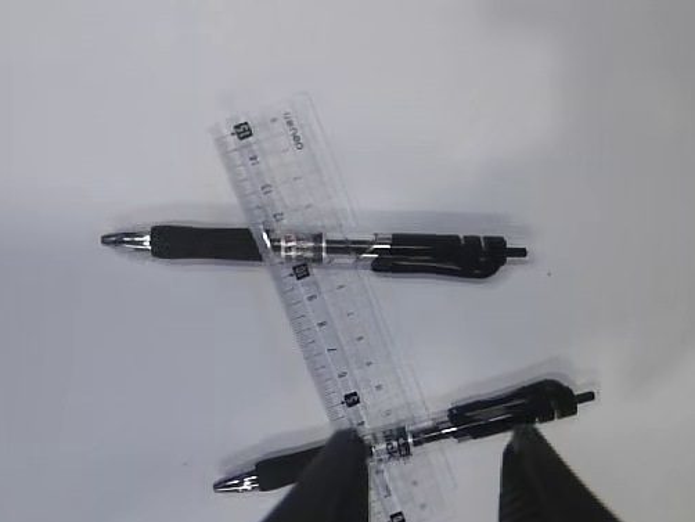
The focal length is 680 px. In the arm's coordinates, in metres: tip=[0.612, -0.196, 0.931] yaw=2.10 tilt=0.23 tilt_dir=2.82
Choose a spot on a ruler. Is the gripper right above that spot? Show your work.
Ruler: pixel (332, 312)
Spot straight below the gripper: (360, 277)
Error right in the image: about -0.010 m
Error up in the image: about -0.011 m
Image right, in the arm's axes = (cos(yaw), sin(yaw)) = (cos(2.10), sin(2.10)) = (-0.505, 0.863)
Image up, in the arm's axes = (-sin(yaw), cos(yaw)) = (-0.863, -0.505)
Move = error right * image right + error up * image up = -0.010 * (-0.505, 0.863) + (-0.011) * (-0.863, -0.505) = (0.015, -0.003) m
New position = tip + move = (0.612, -0.196) + (0.015, -0.003) = (0.627, -0.199) m
Distance to move = sqrt(0.015^2 + (-0.003)^2) = 0.015 m
Lined up (within 0.02 m)? 0.015 < 0.02, so yes
